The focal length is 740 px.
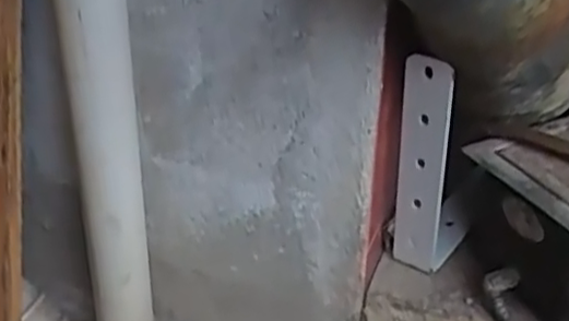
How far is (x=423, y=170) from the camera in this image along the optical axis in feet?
1.873

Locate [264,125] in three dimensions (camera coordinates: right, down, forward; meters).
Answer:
(-0.015, -0.027, 0.556)

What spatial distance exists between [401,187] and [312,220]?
2.98 inches

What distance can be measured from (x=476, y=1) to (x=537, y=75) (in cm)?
16.1

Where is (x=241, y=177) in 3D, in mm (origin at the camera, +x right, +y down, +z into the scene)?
(-34, 13, 588)

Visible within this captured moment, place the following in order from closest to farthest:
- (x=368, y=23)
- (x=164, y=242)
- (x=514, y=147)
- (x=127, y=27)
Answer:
(x=368, y=23), (x=127, y=27), (x=514, y=147), (x=164, y=242)

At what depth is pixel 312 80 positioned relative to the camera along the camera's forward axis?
523mm

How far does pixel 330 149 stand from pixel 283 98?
0.166 feet

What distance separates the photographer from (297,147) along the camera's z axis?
0.554 metres

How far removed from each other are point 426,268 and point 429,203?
0.209 feet

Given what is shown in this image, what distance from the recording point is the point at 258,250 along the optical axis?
2.045 ft

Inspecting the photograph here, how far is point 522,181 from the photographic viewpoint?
0.543m

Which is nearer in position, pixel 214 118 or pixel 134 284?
pixel 214 118

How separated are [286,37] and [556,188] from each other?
0.223 meters

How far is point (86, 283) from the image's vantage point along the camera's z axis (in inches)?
28.01

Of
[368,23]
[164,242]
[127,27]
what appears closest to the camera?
[368,23]

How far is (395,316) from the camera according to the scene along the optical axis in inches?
23.77

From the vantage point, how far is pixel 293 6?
0.497 meters

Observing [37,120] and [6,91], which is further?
[37,120]

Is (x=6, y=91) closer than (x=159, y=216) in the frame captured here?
Yes

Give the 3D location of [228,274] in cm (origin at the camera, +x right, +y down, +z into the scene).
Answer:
(-4.8, 9.9, 64.6)

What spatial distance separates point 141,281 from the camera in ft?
2.078

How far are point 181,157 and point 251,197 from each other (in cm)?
6.4
